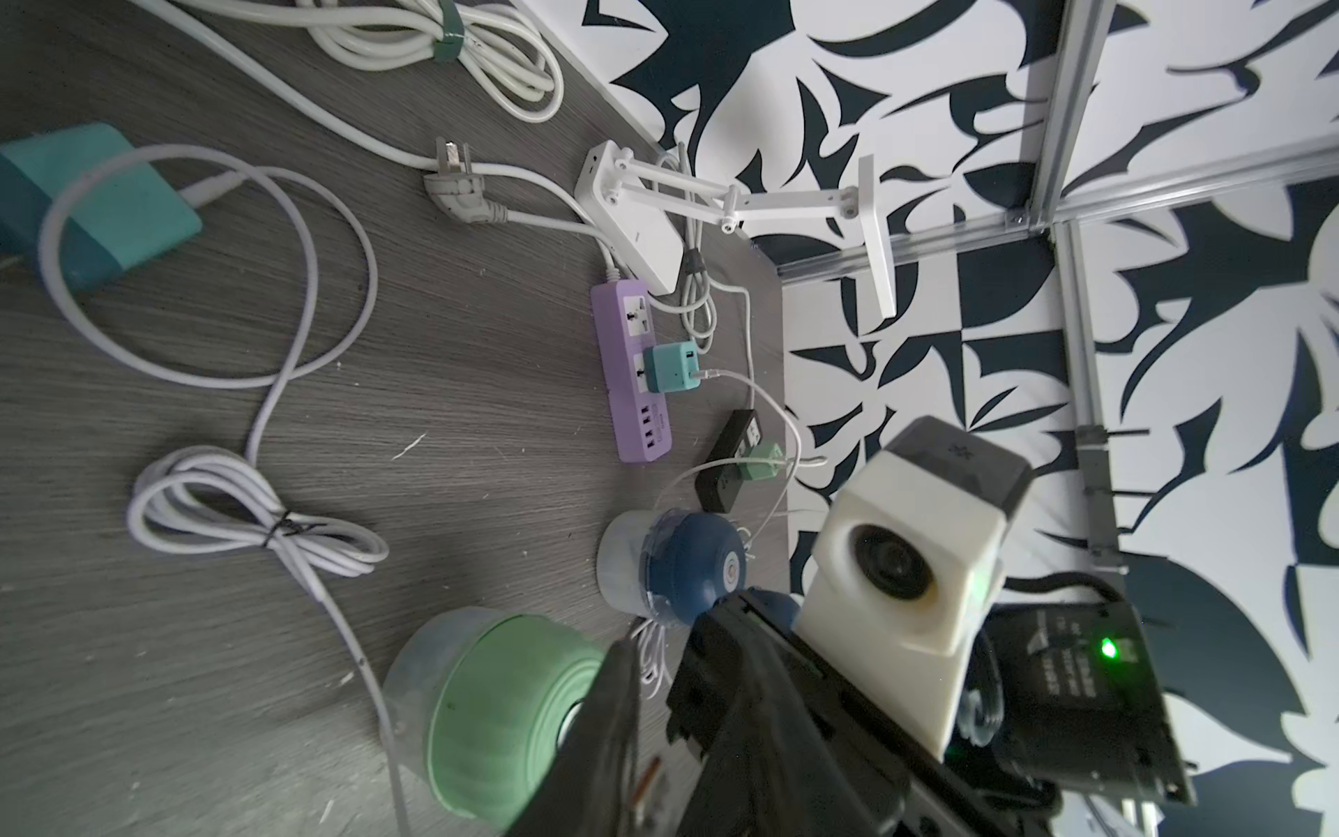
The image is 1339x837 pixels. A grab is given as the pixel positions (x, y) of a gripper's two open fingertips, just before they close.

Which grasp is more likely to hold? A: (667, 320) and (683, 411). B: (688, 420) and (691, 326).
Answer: A

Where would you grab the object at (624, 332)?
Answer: [[658, 321], [676, 416]]

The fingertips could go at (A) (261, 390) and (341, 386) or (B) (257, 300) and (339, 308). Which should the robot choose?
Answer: B

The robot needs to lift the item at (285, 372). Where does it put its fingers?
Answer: [[267, 302], [332, 306]]

